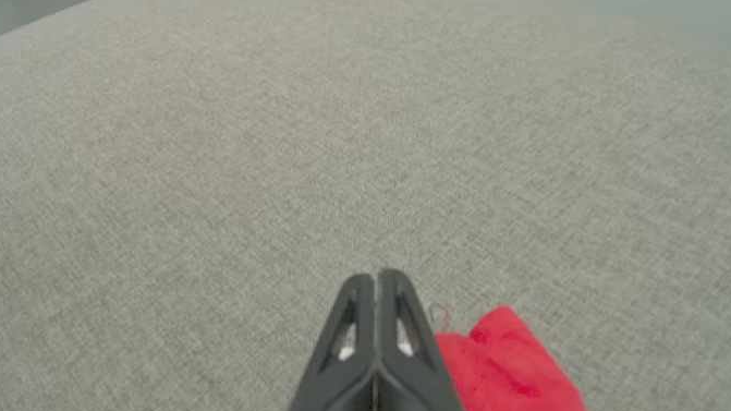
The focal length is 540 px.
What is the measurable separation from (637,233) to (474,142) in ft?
0.236

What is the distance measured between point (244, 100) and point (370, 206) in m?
0.104

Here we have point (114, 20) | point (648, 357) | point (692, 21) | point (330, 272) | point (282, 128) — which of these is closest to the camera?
point (648, 357)

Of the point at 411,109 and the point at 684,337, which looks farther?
the point at 411,109

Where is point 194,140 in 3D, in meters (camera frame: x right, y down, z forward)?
(-0.076, -0.029, 0.238)

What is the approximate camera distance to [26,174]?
23.4cm

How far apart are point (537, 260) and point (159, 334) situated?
0.383ft

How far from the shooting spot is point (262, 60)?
0.295 metres

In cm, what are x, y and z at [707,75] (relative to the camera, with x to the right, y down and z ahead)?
(16.1, -6.1, 24.9)

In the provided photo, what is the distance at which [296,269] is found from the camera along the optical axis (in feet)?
0.568

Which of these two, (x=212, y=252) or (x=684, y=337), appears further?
(x=212, y=252)

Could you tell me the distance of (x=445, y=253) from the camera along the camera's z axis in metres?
0.172

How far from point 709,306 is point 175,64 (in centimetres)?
27.6

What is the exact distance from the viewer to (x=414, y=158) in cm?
21.2

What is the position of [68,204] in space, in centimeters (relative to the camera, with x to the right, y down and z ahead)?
(-11.9, 0.0, 21.5)

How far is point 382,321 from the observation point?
0.084m

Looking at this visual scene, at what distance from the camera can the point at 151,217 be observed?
201 millimetres

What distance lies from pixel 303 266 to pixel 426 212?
0.153ft

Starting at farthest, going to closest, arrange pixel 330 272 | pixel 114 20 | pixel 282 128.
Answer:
pixel 114 20 → pixel 282 128 → pixel 330 272

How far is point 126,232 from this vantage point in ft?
0.645

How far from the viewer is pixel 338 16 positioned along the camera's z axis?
334 millimetres

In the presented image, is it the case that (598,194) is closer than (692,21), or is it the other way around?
(598,194)

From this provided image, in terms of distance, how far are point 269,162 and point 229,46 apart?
0.420 ft
